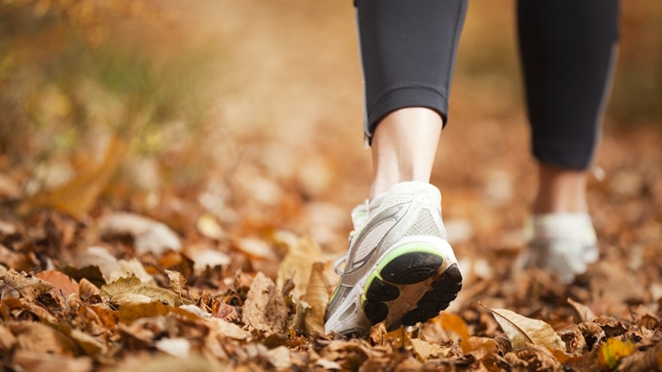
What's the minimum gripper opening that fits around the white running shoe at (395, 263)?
4.4 inches, roughly.

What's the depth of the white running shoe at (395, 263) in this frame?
Estimated at 35.7 inches.

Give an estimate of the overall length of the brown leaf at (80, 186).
Around 6.2 inches long.

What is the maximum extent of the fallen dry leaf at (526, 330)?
I make the fallen dry leaf at (526, 330) about 3.5 inches.

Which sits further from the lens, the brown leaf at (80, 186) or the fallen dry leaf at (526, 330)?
I think the brown leaf.

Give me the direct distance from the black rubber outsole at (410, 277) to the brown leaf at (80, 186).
That's roughly 22.0 inches.

